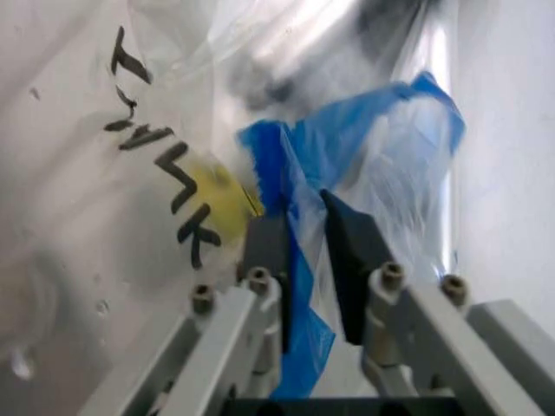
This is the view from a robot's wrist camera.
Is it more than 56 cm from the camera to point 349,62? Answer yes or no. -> no
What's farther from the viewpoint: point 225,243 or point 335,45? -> point 225,243
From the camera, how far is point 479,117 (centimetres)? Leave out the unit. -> 22.5
